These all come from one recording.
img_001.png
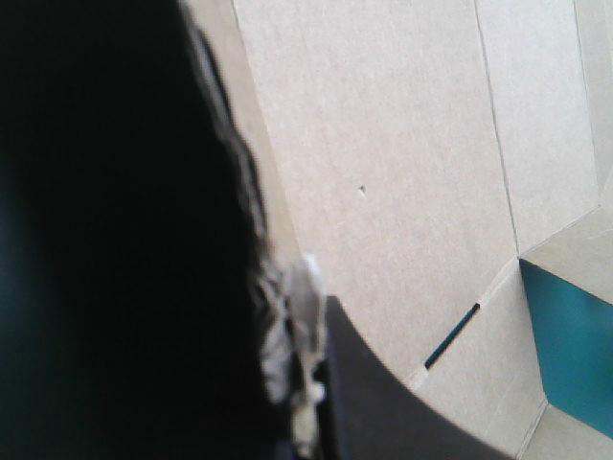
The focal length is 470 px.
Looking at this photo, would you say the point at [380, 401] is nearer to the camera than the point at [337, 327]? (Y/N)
Y.
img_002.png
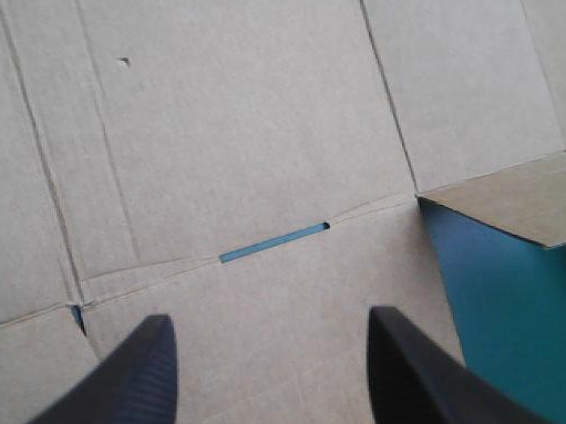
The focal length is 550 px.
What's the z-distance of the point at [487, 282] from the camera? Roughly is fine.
0.31 m.
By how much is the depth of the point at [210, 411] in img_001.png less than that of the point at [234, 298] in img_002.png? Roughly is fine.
0.17 m.
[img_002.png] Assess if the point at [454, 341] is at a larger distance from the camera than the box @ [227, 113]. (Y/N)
Y.
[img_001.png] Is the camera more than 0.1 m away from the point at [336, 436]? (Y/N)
N.
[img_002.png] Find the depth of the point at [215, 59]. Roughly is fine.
0.25 m.
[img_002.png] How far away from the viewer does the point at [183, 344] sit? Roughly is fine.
0.23 m.
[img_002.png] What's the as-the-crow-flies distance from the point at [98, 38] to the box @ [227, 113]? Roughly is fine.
0.06 m.
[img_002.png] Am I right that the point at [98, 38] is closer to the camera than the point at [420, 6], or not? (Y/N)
Y.
